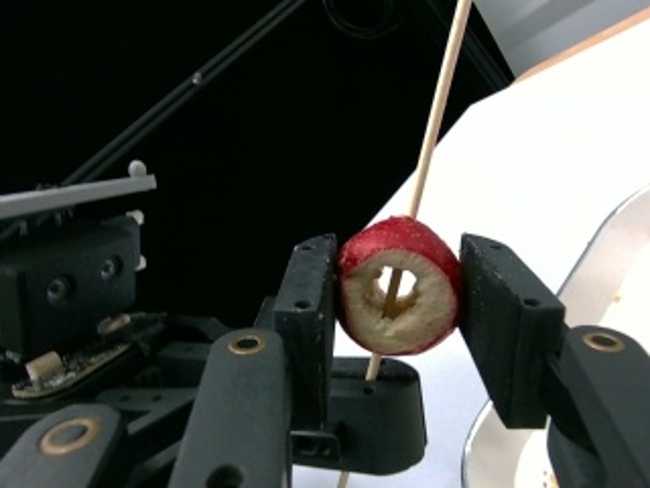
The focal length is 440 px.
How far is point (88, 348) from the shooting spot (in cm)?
14.3

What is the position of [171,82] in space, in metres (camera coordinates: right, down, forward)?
(-0.408, -0.434, 1.218)

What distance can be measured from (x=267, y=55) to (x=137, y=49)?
0.347m

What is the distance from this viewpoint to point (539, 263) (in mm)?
217

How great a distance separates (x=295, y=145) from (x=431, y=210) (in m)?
1.000

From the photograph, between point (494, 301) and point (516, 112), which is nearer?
point (494, 301)

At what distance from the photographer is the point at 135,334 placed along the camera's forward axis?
0.150 m

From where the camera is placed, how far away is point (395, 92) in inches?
57.93

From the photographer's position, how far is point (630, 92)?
0.277 metres

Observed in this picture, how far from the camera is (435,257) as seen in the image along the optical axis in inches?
3.13

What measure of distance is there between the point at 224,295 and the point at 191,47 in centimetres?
68.6

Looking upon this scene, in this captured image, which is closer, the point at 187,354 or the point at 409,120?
the point at 187,354

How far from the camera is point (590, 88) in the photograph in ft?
1.081

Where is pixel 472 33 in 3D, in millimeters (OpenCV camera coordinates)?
(479, -684, 1393)

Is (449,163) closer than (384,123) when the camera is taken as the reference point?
Yes

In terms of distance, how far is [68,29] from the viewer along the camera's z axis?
44.39 inches

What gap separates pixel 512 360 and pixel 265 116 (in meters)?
1.317

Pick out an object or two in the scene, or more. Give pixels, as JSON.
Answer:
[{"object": "cored red fruit", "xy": [399, 285]}]
